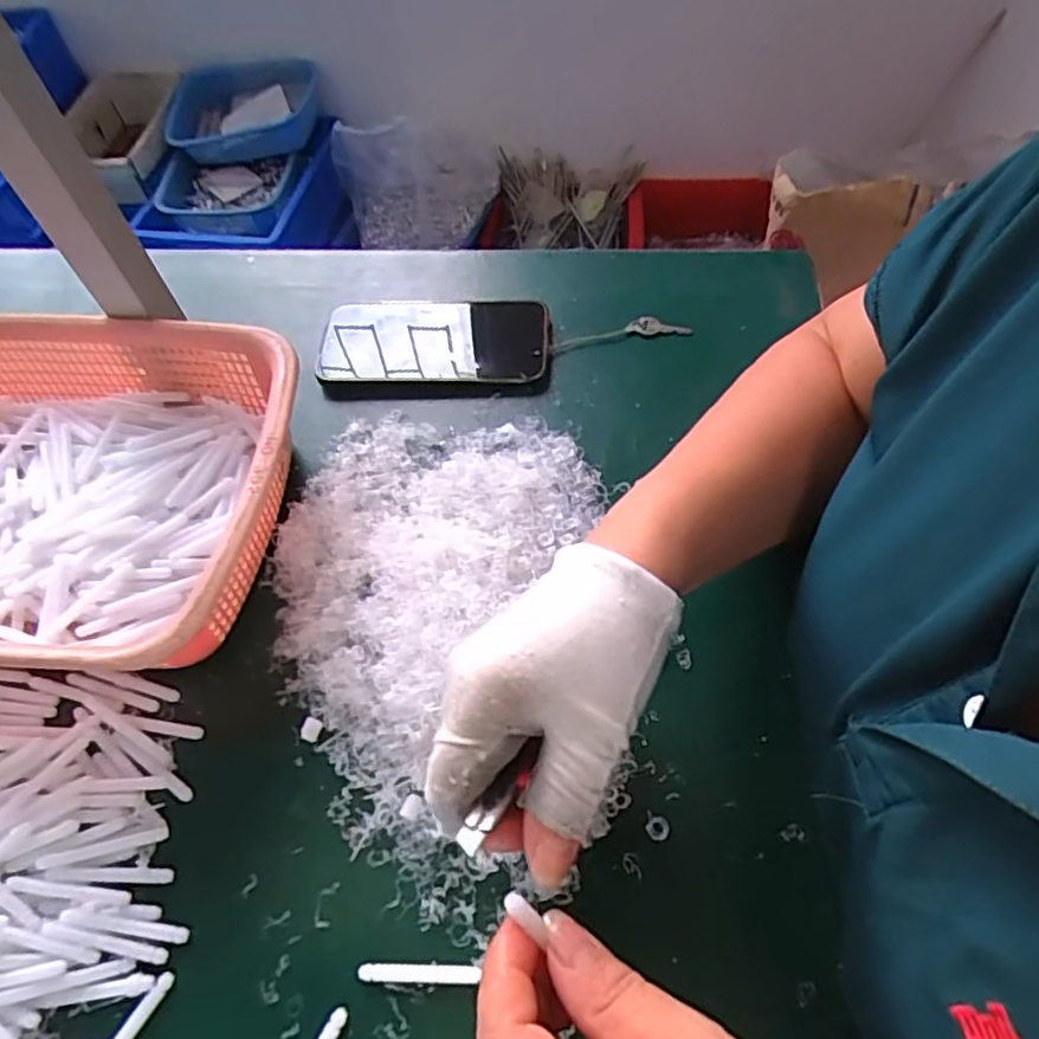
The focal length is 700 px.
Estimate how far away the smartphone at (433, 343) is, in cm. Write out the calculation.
Opposite edges: (321, 343), (551, 343)
Real size parallel to the image plane ≈ 16.5 cm
Apparent size = 551 - 321 = 230 px
Depth = focal length * real size / apparent size = 700 * 16.5 / 230 = 50.2 cm
